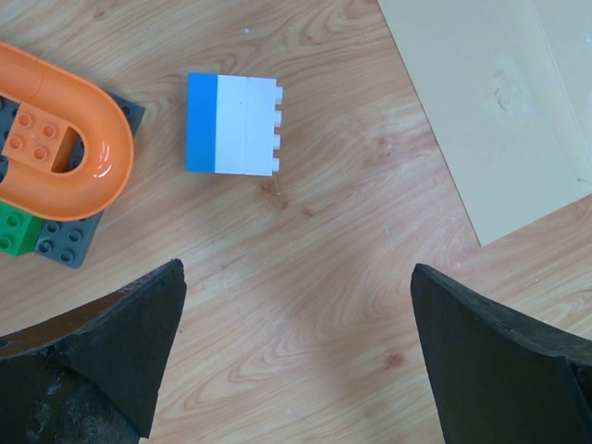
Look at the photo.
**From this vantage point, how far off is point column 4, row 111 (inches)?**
10.7 in

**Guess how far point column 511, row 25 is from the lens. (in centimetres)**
30.1 cm

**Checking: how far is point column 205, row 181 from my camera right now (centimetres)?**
30.0 cm

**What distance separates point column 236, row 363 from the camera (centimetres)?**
31.8 cm

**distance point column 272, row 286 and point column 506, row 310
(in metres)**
0.226 m

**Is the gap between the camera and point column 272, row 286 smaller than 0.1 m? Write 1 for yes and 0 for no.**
0

